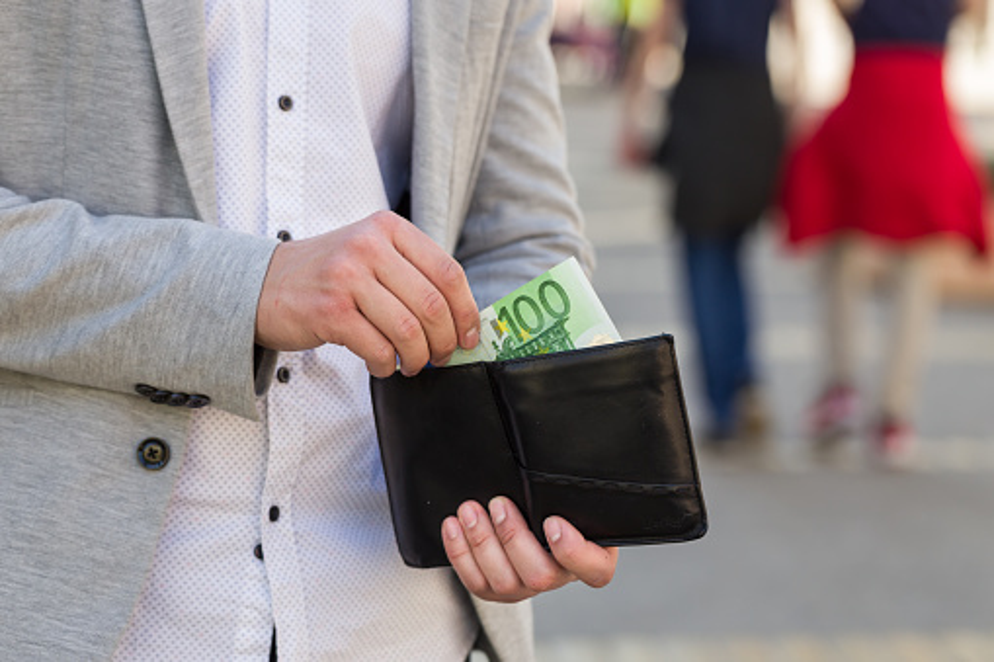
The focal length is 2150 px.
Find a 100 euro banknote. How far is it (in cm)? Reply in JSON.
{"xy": [543, 319], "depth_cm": 138.1}
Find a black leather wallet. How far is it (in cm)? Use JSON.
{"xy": [543, 446], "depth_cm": 135.9}
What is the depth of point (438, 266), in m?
1.298
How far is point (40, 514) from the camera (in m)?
1.330
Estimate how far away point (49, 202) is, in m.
1.335
